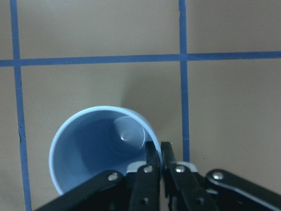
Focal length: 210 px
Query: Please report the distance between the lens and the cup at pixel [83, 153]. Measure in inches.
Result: 7.3 inches
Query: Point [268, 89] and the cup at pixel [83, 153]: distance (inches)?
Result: 10.4 inches
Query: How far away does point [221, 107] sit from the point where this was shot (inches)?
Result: 11.6 inches
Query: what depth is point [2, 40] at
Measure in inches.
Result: 11.6 inches
